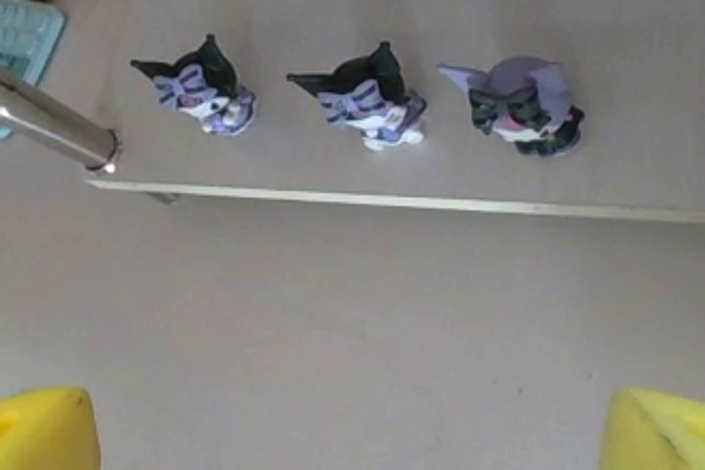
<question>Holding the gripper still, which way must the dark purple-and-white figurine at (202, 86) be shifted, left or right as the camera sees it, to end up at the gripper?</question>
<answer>right</answer>
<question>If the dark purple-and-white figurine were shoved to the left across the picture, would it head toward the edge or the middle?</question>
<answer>the edge</answer>
